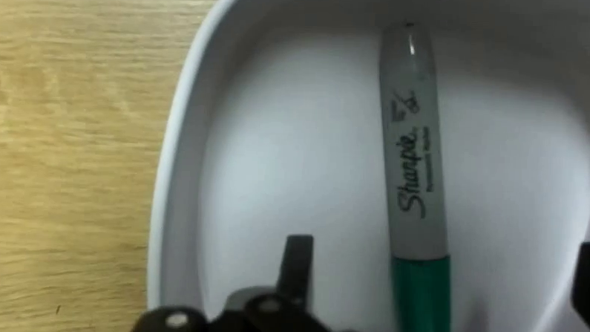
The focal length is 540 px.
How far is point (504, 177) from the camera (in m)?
0.228
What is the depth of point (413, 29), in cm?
20.8
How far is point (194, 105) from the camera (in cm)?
15.7
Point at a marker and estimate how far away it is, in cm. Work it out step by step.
Location: (414, 166)
Edge pixels: (387, 201), (444, 197)
Size in the image = √((444 - 387)² + (201 - 197)²) = 57 px
True size ≈ 2.3 cm
Depth = focal length · true size / size in the image = 540 · 2.3 / 57 = 21.8 cm
